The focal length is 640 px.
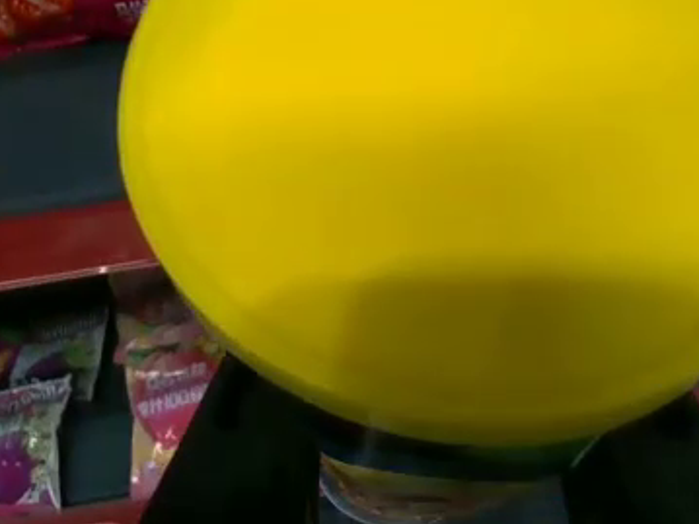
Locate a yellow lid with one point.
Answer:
[470, 158]

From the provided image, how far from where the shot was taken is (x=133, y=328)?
77.2cm

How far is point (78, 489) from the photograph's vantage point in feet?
2.229

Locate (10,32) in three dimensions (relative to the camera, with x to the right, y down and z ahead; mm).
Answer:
(-232, -159, 451)

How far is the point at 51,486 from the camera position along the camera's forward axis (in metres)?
0.668

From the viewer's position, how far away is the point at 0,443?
2.259 ft

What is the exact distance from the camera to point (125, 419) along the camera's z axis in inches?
28.33

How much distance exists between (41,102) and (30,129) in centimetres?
3.0

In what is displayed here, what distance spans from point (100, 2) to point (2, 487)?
50.6cm

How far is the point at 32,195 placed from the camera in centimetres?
36.2

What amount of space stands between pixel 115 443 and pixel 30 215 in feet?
1.397

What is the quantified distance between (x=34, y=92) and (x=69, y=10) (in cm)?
6.1

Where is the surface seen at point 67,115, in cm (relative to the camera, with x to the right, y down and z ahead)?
(-17.8, -9.3, 41.4)

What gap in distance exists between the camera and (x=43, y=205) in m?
0.355

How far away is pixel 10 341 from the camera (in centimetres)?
79.8
